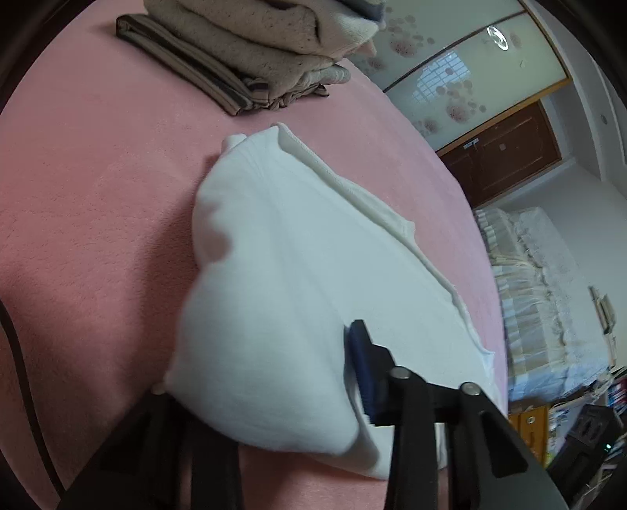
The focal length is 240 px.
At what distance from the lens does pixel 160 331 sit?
0.07m

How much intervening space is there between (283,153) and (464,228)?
0.71m

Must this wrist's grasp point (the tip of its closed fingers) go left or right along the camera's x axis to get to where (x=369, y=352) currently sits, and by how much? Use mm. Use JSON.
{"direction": "right", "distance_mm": 23}

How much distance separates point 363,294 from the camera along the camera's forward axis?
0.15 m

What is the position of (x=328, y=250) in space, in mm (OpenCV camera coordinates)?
(10, -10, 143)

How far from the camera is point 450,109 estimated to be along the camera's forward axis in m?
1.44

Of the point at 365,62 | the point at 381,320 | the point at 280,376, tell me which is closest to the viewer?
the point at 280,376

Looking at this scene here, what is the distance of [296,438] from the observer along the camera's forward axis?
5.7 centimetres

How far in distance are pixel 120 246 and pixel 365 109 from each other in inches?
21.06

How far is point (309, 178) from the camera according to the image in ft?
0.53

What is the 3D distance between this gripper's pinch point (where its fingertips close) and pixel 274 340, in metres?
0.07

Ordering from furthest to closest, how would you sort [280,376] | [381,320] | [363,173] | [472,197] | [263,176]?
[472,197] > [363,173] > [381,320] > [263,176] > [280,376]

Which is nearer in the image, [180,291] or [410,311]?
[180,291]

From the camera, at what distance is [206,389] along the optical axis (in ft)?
0.17

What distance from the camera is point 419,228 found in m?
0.31

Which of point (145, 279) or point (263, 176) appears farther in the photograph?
point (263, 176)

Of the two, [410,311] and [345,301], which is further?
[410,311]

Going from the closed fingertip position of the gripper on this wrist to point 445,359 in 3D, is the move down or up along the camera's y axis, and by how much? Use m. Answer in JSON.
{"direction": "down", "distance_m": 0.056}

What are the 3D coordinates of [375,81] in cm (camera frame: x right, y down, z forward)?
(51.3, -149.8, 148.0)

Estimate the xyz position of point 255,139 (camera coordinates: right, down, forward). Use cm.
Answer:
(-3.4, -7.6, 12.8)

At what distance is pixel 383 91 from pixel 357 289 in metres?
2.07

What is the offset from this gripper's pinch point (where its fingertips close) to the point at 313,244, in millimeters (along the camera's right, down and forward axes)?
(1, -47, 6)

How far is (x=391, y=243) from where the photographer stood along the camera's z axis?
20.2cm

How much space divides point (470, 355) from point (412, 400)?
11.09 inches

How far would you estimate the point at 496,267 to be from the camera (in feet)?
3.99

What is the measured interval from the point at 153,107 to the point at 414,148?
0.74m

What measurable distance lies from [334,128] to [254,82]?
140 mm
